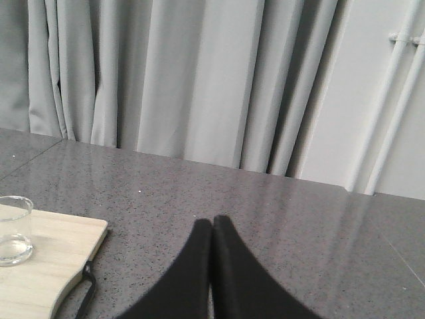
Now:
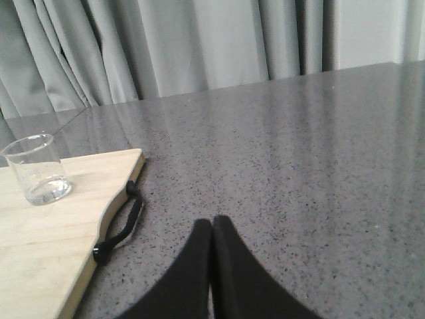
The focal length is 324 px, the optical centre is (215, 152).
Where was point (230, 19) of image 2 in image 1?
[221, 108]
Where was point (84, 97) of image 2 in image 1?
[64, 128]
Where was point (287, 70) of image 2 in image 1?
[257, 165]
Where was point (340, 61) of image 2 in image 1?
[302, 171]
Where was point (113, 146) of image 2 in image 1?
[80, 202]
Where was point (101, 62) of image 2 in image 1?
[92, 103]
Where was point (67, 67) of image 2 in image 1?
[58, 98]
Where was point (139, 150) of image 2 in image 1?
[105, 223]
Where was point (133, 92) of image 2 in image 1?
[113, 138]
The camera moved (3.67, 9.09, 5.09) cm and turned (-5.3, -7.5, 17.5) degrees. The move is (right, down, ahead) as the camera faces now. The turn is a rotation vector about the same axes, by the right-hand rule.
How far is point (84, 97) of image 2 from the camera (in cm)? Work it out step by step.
In image 1: (64, 128)
Lens distortion: small
Corrected for the turn = (64, 128) rotated by (5.3, 7.5, -17.5) degrees = (107, 138)
Parallax in y = 138 − 97 = 41 px
Pixels from centre = 138 − 152 = -14 px
Depth = (focal length × move down − pixels from centre × move ahead) / parallax = (324 × 9.09 − (-14) × 5.09) / 41 = (2945.16 − (-71.26)) / 41 = 3016.42 / 41 = 73.6 cm
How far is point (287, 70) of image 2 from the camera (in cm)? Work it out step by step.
In image 1: (257, 165)
Lens distortion: small
Corrected for the turn = (257, 165) rotated by (5.3, 7.5, -17.5) degrees = (298, 115)
Parallax in y = 115 − 70 = 45 px
Pixels from centre = 115 − 152 = -37 px
Depth = (focal length × move down − pixels from centre × move ahead) / parallax = (324 × 9.09 − (-37) × 5.09) / 45 = (2945.16 − (-188.33)) / 45 = 3133.49 / 45 = 69.6 cm
